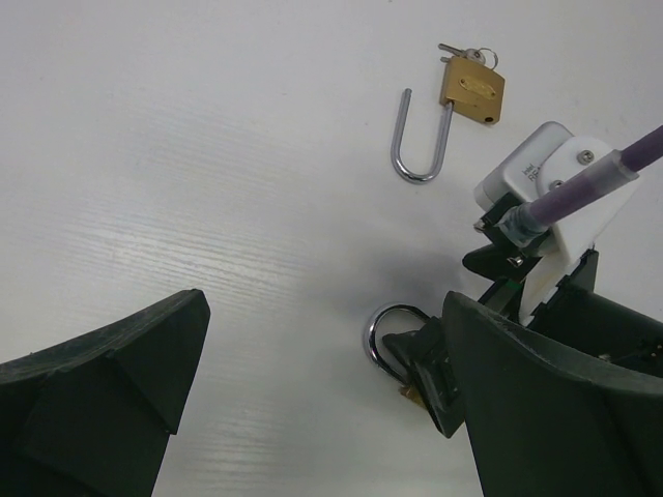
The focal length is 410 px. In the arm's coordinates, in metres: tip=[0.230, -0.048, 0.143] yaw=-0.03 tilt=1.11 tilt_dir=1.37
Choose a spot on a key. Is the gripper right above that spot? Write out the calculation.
Key: pixel (463, 52)
Where the gripper would land: (265, 312)
Gap right in the image ≈ 0.171 m
Gap up in the image ≈ 0.240 m
Image right, in the arm's axes = (cos(yaw), sin(yaw)) = (cos(-0.03), sin(-0.03)) = (1.000, -0.030)
Image up, in the arm's axes = (-sin(yaw), cos(yaw)) = (0.030, 1.000)
Move = gap right * image right + gap up * image up = 0.171 * (1.000, -0.030) + 0.240 * (0.030, 1.000) = (0.178, 0.235) m
New position = tip + move = (0.230, -0.048) + (0.178, 0.235) = (0.408, 0.187) m
Length of the move = sqrt(0.178^2 + 0.235^2) = 0.295 m
Lined up (within 0.02 m)? 0.295 >= 0.02, so no
